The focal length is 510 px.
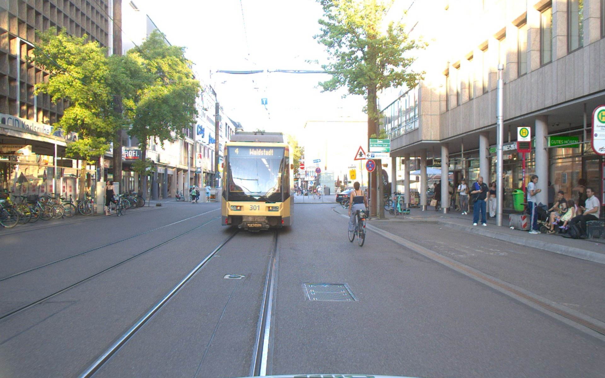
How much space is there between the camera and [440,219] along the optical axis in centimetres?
2308

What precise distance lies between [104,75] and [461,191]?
61.3 ft

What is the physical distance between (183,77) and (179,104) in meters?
1.69

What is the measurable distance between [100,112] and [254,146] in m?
12.4

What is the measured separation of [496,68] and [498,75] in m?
0.46

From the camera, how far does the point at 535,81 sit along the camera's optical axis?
17.6 metres

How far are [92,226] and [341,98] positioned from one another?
1335cm

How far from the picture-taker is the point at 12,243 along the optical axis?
1379 centimetres

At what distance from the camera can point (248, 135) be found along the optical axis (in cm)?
1727

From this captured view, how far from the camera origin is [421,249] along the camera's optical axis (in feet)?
44.8

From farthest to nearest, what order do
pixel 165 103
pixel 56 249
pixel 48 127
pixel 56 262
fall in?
pixel 165 103, pixel 48 127, pixel 56 249, pixel 56 262

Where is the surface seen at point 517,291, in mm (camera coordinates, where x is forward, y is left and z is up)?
(8089, -3335, -1599)

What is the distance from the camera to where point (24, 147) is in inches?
929

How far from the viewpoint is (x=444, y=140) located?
27.6 meters

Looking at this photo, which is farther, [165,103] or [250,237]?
[165,103]

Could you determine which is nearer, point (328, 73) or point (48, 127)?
point (328, 73)

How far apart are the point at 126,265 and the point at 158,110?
2509 cm

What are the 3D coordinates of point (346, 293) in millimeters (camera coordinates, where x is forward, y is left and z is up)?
(7609, -584, -1526)

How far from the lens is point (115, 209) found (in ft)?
86.6

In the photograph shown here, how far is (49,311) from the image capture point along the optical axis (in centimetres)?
646

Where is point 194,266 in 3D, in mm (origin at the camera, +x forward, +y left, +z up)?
(10214, 2271, -1535)

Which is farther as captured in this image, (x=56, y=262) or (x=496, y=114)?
(x=496, y=114)

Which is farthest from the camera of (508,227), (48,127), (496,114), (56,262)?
(48,127)
